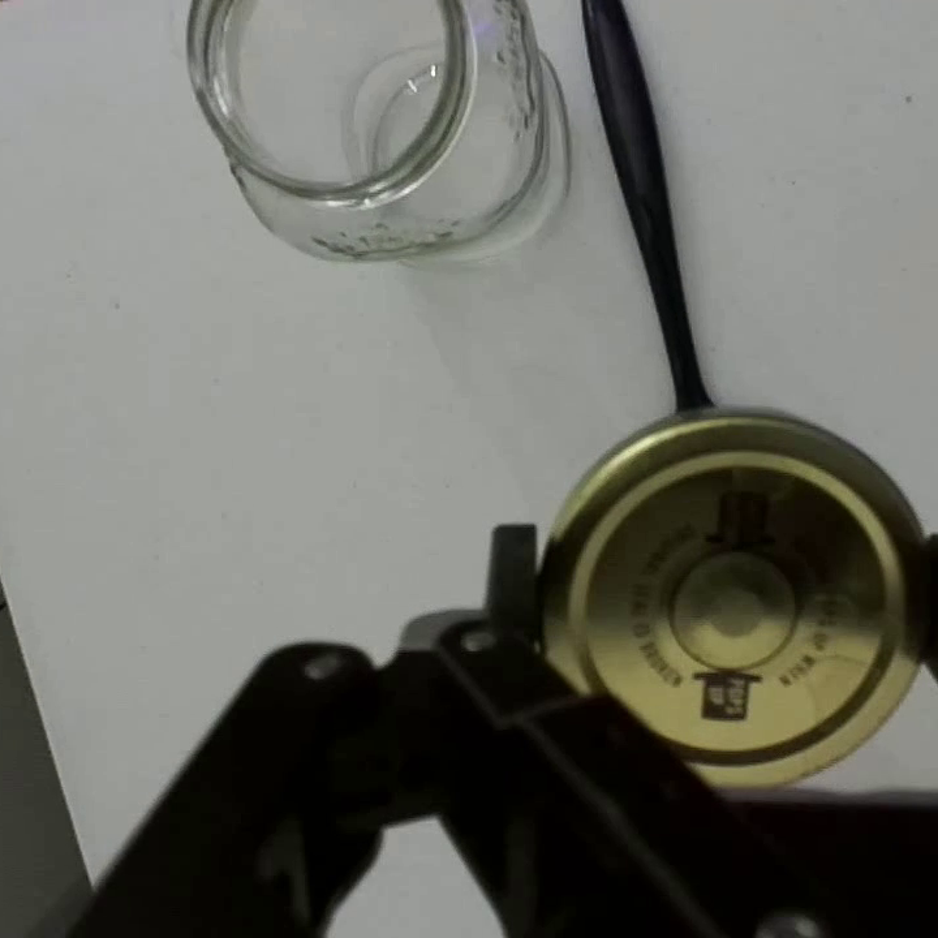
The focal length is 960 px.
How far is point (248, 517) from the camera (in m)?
0.410
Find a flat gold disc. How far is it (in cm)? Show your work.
Location: (731, 523)
Edges: (583, 475), (901, 699)
Size in the image = sqrt((901 - 583)^2 + (699 - 475)^2) = 389 px
Real size ≈ 6.4 cm
Distance = focal length * real size / size in the image = 960 * 6.4 / 389 = 15.8 cm
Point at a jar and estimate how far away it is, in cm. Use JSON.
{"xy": [489, 168], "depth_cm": 23.4}
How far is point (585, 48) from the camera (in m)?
0.358
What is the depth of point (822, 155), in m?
0.359
